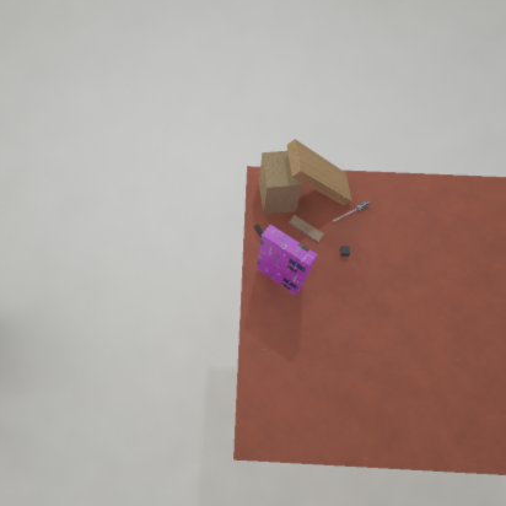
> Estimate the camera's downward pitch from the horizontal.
About 65 degrees.
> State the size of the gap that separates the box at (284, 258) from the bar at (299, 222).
About 0.137 meters.
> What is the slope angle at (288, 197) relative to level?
About 90 degrees.
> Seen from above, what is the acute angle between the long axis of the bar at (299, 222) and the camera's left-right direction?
About 36 degrees.
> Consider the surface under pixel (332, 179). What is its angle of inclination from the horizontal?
About 43 degrees.
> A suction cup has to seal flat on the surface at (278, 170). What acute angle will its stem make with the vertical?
About 0 degrees.
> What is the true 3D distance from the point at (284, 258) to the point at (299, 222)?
About 0.251 meters.
